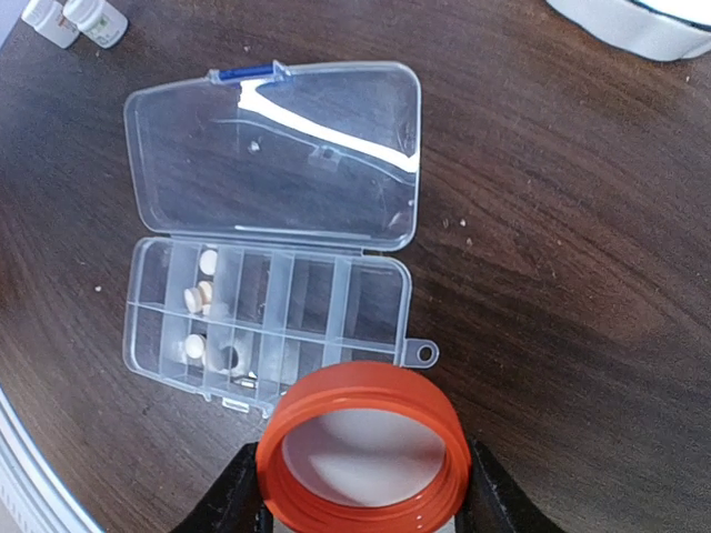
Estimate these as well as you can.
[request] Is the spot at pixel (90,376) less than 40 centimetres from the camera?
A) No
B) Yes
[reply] B) Yes
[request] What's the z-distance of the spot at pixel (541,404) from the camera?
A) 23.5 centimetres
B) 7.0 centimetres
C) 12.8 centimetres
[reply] C) 12.8 centimetres
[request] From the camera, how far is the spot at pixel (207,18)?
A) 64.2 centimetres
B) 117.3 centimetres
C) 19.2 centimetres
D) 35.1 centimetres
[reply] C) 19.2 centimetres
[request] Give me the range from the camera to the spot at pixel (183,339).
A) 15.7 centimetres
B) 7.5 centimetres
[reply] A) 15.7 centimetres
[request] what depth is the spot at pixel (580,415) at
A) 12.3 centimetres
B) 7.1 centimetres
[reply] A) 12.3 centimetres
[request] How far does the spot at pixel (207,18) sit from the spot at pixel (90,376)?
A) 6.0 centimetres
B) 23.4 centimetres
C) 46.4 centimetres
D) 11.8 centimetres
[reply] B) 23.4 centimetres
